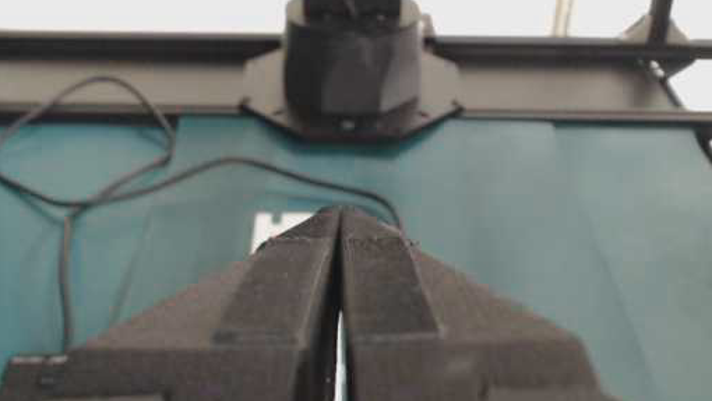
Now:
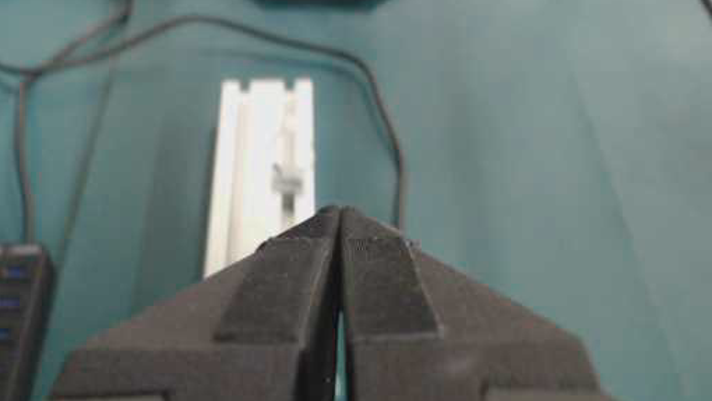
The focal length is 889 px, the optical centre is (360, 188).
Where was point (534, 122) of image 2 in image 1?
[549, 257]
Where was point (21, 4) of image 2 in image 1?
[71, 148]
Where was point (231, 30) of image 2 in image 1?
[264, 172]
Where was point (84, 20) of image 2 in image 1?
[129, 162]
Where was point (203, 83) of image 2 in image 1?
[237, 216]
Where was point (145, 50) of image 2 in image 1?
[185, 189]
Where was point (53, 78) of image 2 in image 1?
[98, 212]
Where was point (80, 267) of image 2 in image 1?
hidden
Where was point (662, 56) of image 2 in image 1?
[670, 201]
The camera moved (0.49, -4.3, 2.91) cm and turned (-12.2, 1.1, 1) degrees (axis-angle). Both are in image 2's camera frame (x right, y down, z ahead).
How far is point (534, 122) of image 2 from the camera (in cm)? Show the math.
In image 1: (549, 257)
Lens distortion: small
Corrected for the turn = (549, 257) rotated by (12.2, -1.1, -1) degrees = (532, 64)
Shift in y = 64 - 122 = -58 px
Pixels from centre = 64 - 188 = -124 px
Depth = (focal length * move down - pixels from centre * move ahead) / shift = (889 * (-4.3) - (-124) * 2.91) / (-58) = (-3822.7 - (-360.84)) / (-58) = -3461.86 / (-58) = 59.7 cm
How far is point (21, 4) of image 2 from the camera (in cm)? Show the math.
In image 1: (71, 148)
Lens distortion: small
Corrected for the turn = (71, 148) rotated by (12.2, -1.1, -1) degrees = (40, -42)
Shift in y = -42 - 4 = -46 px
Pixels from centre = -42 - 188 = -230 px
Depth = (focal length * move down - pixels from centre * move ahead) / shift = (889 * (-4.3) - (-230) * 2.91) / (-46) = (-3822.7 - (-669.3)) / (-46) = -3153.4 / (-46) = 68.6 cm
